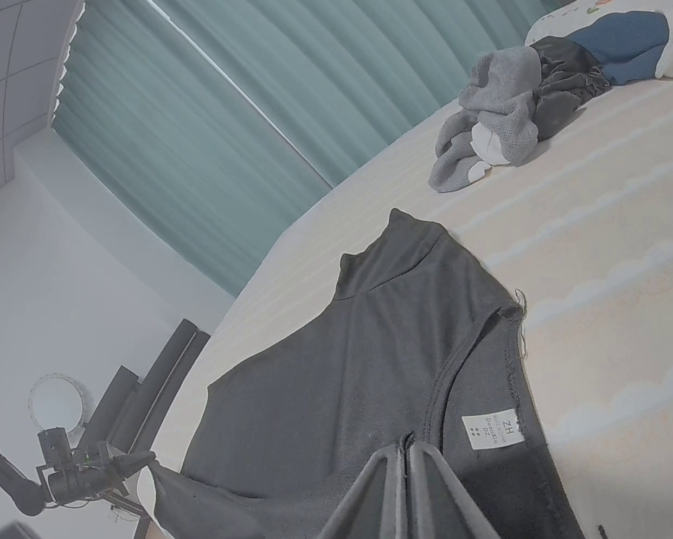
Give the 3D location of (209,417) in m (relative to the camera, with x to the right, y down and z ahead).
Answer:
(-0.253, 0.270, 0.483)

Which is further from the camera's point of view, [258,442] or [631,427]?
[258,442]

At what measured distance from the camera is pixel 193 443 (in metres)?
0.464

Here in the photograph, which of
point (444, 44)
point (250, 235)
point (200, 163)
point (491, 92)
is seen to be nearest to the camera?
point (491, 92)

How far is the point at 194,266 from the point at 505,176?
2.744m

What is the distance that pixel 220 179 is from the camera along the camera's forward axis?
6.495 ft

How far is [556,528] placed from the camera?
62 millimetres

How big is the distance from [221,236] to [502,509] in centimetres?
248.8

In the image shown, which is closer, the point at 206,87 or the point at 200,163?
the point at 206,87

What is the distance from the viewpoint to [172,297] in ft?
7.666

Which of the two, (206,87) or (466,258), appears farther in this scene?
(206,87)

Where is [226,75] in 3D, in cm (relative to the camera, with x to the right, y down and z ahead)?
(-69.4, -114.5, 150.0)

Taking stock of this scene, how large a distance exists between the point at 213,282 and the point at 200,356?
1746 millimetres

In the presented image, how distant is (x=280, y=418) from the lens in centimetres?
29.7

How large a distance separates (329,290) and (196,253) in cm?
240.4

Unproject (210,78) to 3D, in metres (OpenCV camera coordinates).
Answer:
(-0.811, -1.153, 1.531)

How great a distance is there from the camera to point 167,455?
1.925 ft

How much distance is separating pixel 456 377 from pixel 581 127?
34.3 cm

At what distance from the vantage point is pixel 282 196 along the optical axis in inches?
76.34

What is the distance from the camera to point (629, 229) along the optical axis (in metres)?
0.127

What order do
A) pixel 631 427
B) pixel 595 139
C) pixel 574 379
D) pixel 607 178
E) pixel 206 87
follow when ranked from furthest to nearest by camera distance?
pixel 206 87, pixel 595 139, pixel 607 178, pixel 574 379, pixel 631 427

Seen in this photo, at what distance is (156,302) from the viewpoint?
7.340 ft

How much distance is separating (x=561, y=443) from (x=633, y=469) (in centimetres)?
3.8
